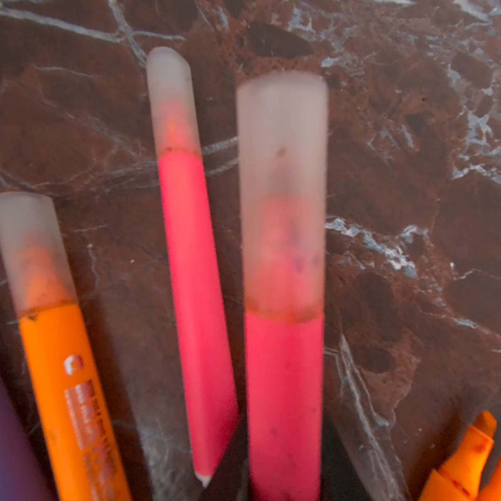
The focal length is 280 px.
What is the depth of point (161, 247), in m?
0.101
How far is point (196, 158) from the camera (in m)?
0.098
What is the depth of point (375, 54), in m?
0.123
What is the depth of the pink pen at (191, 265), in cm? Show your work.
True size: about 1.5 cm
Opposite edges: (169, 268), (216, 262)
Size in pixels = sqrt((216 - 169)^2 + (268 - 262)^2) = 47 px
Depth = focal length * true size / size in pixels = 280 * 1.5 / 47 = 8.9 cm
